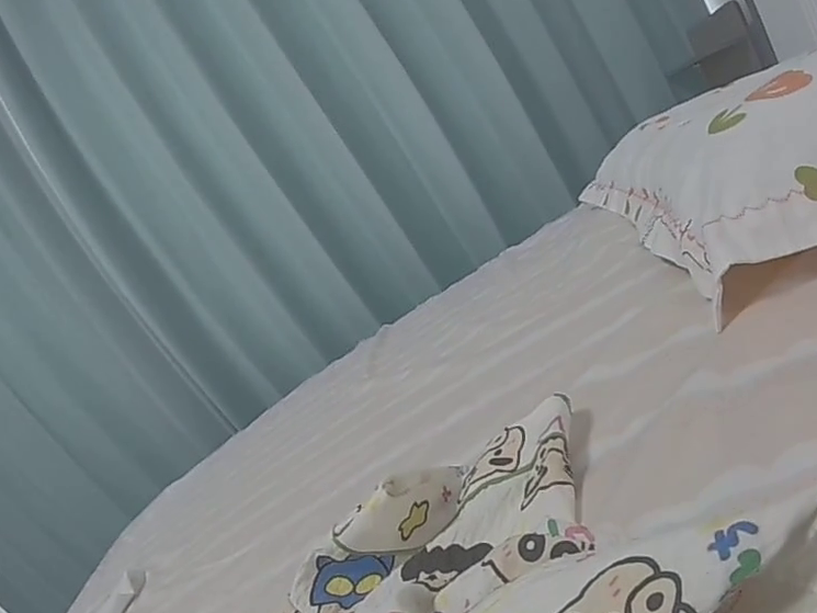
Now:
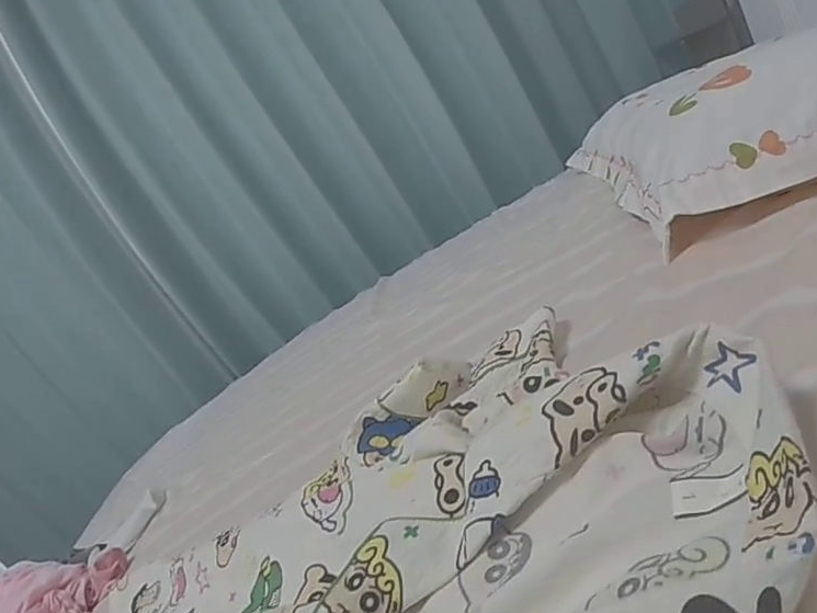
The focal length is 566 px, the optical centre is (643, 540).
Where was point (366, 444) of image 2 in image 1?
[322, 592]
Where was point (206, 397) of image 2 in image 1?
[208, 450]
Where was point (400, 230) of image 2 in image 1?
[402, 275]
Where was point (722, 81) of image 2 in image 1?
[774, 90]
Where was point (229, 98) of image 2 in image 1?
[222, 137]
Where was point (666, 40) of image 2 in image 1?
[679, 64]
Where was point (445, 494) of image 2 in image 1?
out of view
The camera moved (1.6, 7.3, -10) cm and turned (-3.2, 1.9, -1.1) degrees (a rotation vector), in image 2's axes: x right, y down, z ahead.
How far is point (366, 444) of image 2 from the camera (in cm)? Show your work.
Match in image 1: (322, 592)
Lens distortion: too large to triangulate
Depth ≈ 35.3 cm
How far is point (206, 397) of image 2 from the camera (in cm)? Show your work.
Match in image 1: (208, 450)
Lens distortion: too large to triangulate
Depth ≈ 147.8 cm
